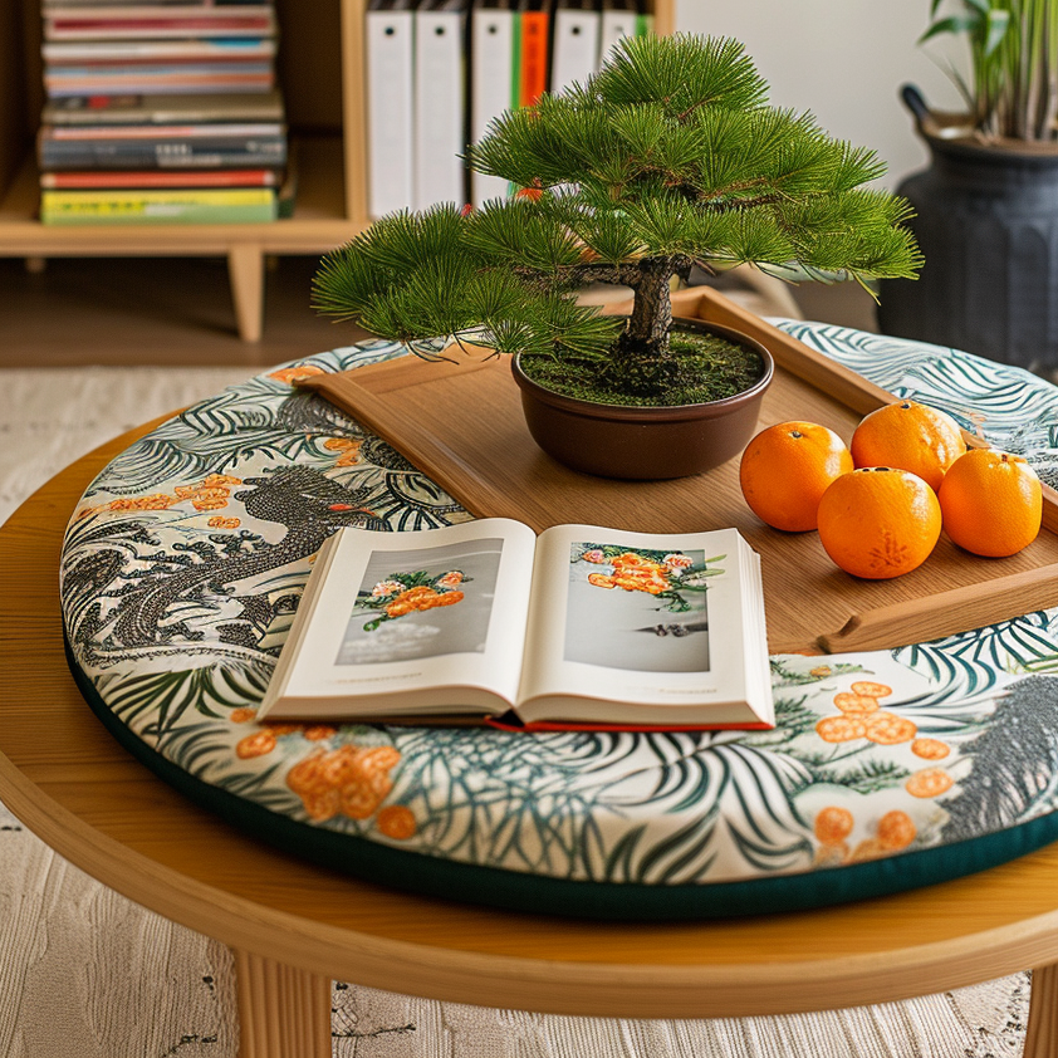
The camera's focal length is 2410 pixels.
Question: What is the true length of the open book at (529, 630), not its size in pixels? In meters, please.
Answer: about 0.27 m

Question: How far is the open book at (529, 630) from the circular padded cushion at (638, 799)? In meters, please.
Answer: about 0.16 m

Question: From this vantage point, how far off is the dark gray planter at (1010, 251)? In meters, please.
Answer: about 2.71 m

